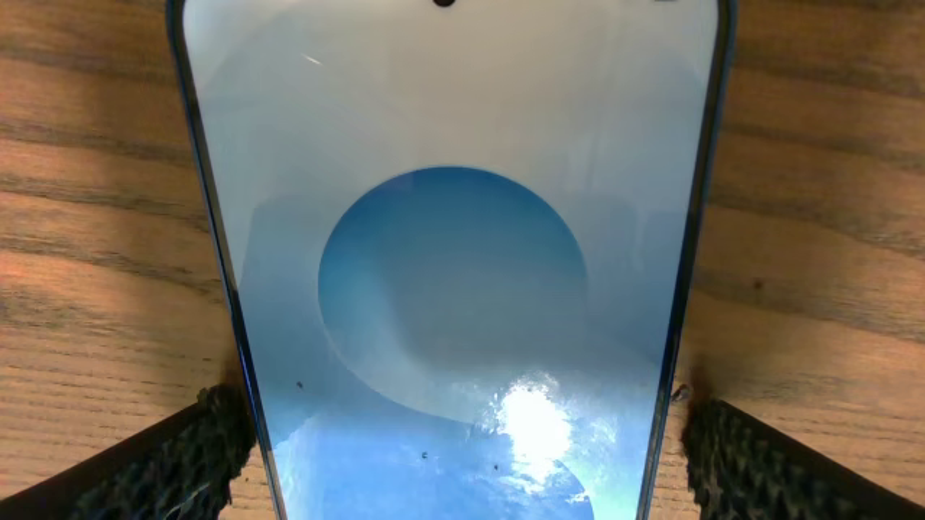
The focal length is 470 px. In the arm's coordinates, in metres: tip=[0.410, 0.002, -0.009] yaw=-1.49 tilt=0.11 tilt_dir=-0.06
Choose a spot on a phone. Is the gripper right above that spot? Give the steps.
Phone: pixel (454, 146)
Going straight down, the gripper lands at: (461, 426)
Error right in the image ≈ -0.001 m
Error up in the image ≈ 0.057 m
Image right, in the arm's axes = (cos(yaw), sin(yaw)) = (cos(-1.49), sin(-1.49)) = (0.081, -0.997)
Image up, in the arm's axes = (-sin(yaw), cos(yaw)) = (0.997, 0.081)
Move = error right * image right + error up * image up = -0.001 * (0.081, -0.997) + 0.057 * (0.997, 0.081) = (0.057, 0.006) m
Target = tip + move = (0.410, 0.002) + (0.057, 0.006) = (0.467, 0.008) m
Length of the move = sqrt(0.057^2 + 0.006^2) = 0.057 m
Lined up (within 0.02 m)? 0.057 >= 0.02, so no
